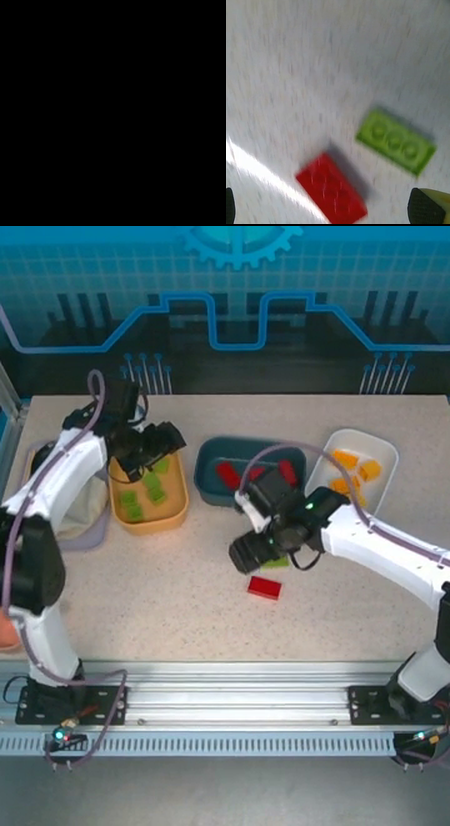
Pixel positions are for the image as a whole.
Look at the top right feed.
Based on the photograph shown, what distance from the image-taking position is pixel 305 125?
21.4 centimetres

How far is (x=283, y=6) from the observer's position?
0.692 feet

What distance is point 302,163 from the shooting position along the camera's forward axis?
215mm

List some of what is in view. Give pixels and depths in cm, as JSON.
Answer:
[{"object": "loose green brick", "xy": [396, 142], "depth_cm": 20.2}, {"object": "loose red brick", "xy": [331, 191], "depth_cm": 19.4}]

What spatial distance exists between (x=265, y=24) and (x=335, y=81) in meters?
0.086

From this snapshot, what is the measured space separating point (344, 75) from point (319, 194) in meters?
0.107

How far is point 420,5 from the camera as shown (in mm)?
208

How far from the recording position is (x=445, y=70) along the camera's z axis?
8.22 inches

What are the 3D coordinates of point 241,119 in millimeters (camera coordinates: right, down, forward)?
(-94, 7, 215)

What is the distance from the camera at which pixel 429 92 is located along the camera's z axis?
0.210m

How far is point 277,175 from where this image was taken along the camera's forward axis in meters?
0.216

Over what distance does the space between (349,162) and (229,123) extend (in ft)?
0.401

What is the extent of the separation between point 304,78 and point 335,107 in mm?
40

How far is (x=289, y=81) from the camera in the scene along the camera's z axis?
213mm

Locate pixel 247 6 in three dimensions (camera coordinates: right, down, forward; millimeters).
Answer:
(-86, -101, 212)
